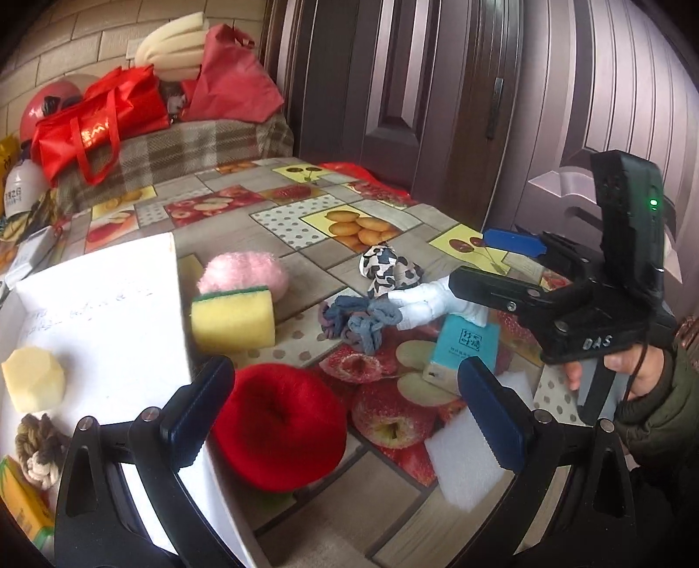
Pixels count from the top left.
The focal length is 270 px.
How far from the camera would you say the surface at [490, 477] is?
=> about 105 mm
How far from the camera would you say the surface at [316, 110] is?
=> about 749 mm
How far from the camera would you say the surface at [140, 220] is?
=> about 341 mm
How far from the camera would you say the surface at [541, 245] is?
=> about 181 mm
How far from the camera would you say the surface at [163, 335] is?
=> about 182 mm
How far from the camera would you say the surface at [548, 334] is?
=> about 92 mm
